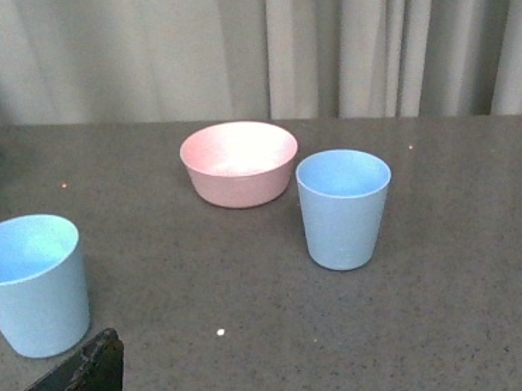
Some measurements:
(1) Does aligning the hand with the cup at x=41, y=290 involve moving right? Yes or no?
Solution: no
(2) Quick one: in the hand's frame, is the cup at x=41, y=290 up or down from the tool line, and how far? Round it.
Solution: 6 in down
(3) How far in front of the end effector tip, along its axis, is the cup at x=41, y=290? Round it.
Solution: 8 in
